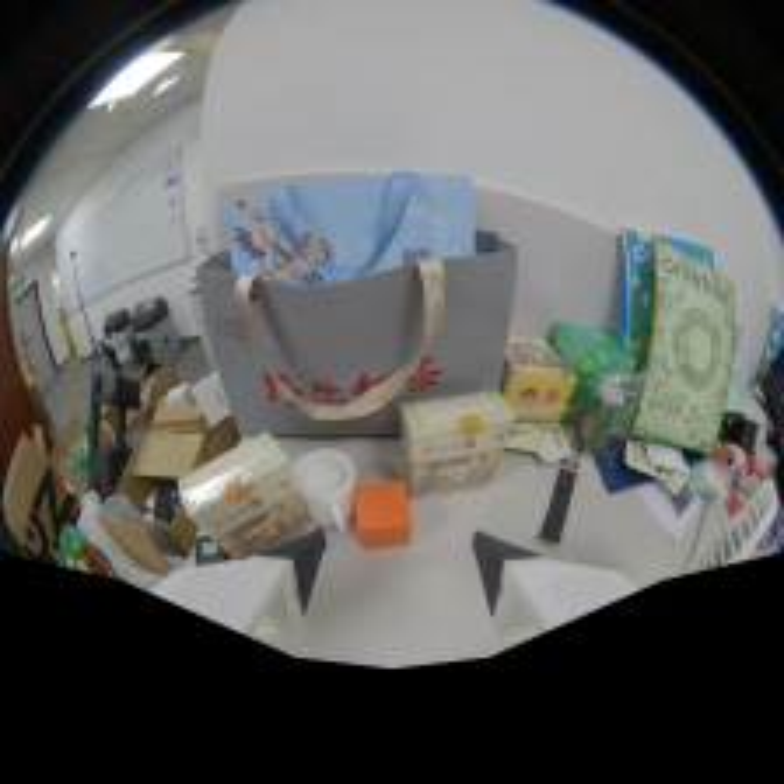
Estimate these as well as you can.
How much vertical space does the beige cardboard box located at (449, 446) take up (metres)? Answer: 0.115 meters
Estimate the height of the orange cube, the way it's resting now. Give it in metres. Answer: 0.052 meters
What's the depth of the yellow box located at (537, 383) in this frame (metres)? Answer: 0.341 meters
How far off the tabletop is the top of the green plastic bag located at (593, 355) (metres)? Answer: 0.132 meters
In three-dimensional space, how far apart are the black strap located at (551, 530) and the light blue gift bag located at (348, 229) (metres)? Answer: 0.388 meters
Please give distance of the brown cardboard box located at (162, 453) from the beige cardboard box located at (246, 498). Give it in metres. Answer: 1.346 meters
